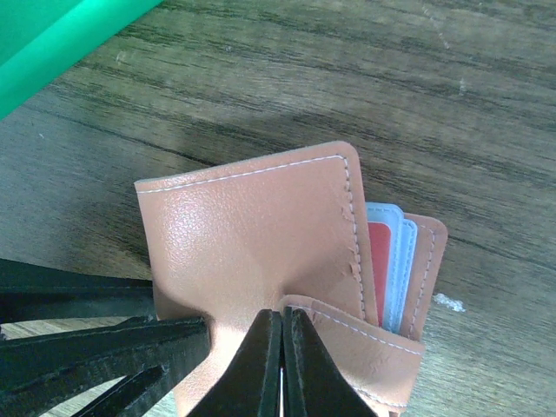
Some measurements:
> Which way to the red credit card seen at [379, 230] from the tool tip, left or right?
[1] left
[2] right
[2]
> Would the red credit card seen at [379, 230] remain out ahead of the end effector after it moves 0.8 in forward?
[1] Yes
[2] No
[2]
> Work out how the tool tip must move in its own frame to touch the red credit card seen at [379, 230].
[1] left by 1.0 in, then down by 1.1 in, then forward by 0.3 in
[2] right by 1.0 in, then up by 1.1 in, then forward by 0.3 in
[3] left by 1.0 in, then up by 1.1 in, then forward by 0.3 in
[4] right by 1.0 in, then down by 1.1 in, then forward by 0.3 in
[2]
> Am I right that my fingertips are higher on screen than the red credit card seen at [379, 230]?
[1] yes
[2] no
[2]
